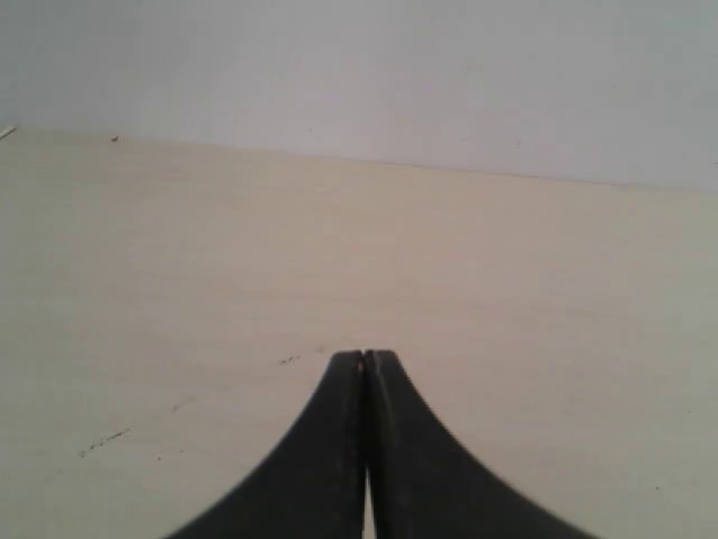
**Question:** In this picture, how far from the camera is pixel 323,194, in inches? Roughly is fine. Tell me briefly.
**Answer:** In camera coordinates, pixel 323,194 has a depth of 23 inches.

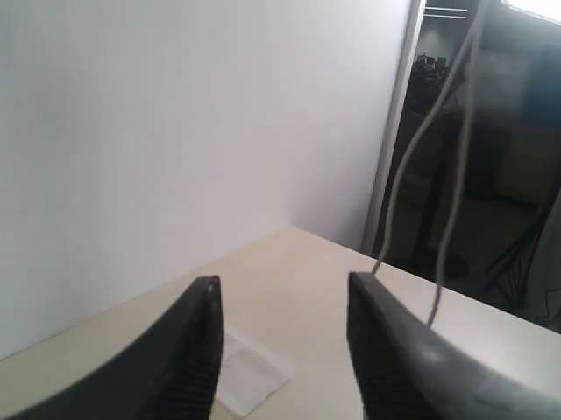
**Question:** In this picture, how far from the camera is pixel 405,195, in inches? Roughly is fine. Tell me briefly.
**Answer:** In camera coordinates, pixel 405,195 has a depth of 135 inches.

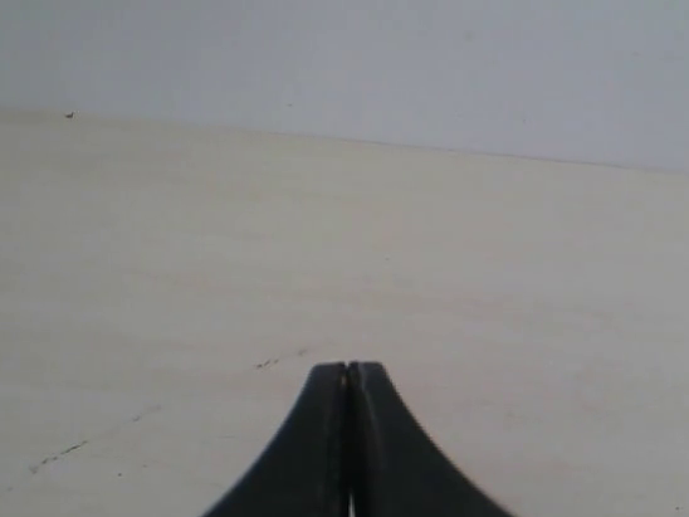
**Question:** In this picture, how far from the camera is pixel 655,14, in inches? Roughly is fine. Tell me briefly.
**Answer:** In camera coordinates, pixel 655,14 has a depth of 24 inches.

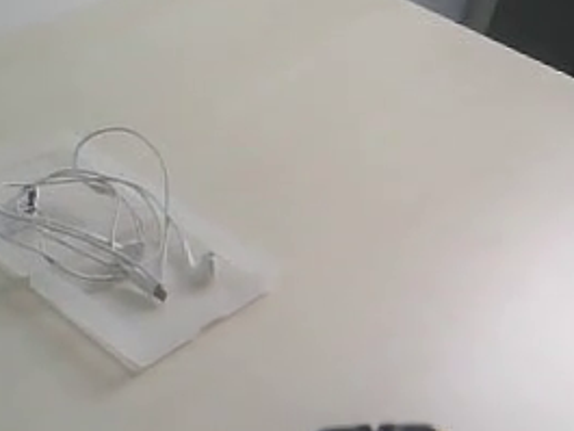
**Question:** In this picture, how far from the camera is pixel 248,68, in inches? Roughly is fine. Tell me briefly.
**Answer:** In camera coordinates, pixel 248,68 has a depth of 34 inches.

